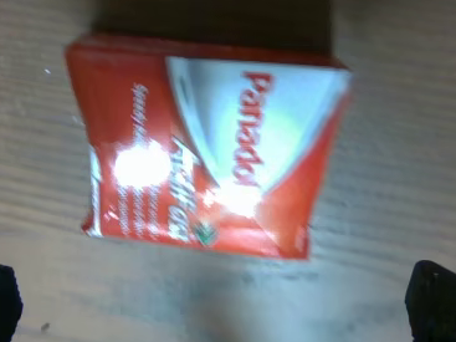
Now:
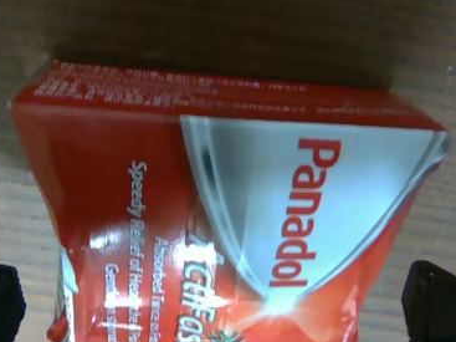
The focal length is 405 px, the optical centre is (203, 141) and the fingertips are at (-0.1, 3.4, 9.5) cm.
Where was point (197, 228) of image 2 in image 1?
[178, 134]
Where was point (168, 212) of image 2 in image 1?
[159, 122]
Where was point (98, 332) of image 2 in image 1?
[114, 216]
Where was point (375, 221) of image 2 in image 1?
[305, 137]
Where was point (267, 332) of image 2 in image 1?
[235, 228]
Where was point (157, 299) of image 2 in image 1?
[154, 190]
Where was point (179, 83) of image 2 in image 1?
[174, 44]
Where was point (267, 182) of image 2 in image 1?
[223, 101]
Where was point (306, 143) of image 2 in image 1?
[247, 74]
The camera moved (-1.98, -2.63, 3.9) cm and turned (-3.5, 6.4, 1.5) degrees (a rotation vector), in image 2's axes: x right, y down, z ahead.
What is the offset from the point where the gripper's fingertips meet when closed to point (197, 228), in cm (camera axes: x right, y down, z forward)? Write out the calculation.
Match in image 1: (178, 134)
Lens distortion: small
Corrected for the turn = (178, 134) rotated by (3.5, -6.4, -1.5) degrees = (131, 110)
Parallax in y = 110 - 228 = -118 px
Pixels from centre = 110 - 141 = -31 px
Depth = (focal length * move down - pixels from centre * move ahead) / parallax = (405 * (-2.63) - (-31) * 3.9) / (-118) = (-1065.15 - (-120.9)) / (-118) = -944.25 / (-118) = 8.0 cm
Right of the camera = (x - centre x) * depth / focal length = (197 - 203) * 8.0 / 405 = -0.1 cm
Down from the camera = (y - centre y) * depth / focal length = (228 - 141) * 8.0 / 405 = 1.7 cm
From the fingertips = (right, down, depth) - fingertips = (-0.1, 1.7, 8.0) - (-0.1, 3.4, 9.5) = (0.0, -1.7, -1.5) cm
Between the fingers? no
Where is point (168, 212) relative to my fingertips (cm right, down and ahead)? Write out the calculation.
Match in image 1: (159, 122)
Lens distortion: small
Corrected for the turn = (159, 122) rotated by (3.5, -6.4, -1.5) degrees = (111, 98)
Parallax in y = 98 - 212 = -114 px
Pixels from centre = 98 - 141 = -43 px
Depth = (focal length * move down - pixels from centre * move ahead) / parallax = (405 * (-2.63) - (-43) * 3.9) / (-114) = (-1065.15 - (-167.7)) / (-114) = -897.45 / (-114) = 7.9 cm
Right of the camera = (x - centre x) * depth / focal length = (168 - 203) * 7.9 / 405 = -0.7 cm
Down from the camera = (y - centre y) * depth / focal length = (212 - 141) * 7.9 / 405 = 1.4 cm
From the fingertips = (right, down, depth) - fingertips = (-0.7, 1.4, 7.9) - (-0.1, 3.4, 9.5) = (-0.6, -2.0, -1.6) cm
Between the fingers? no
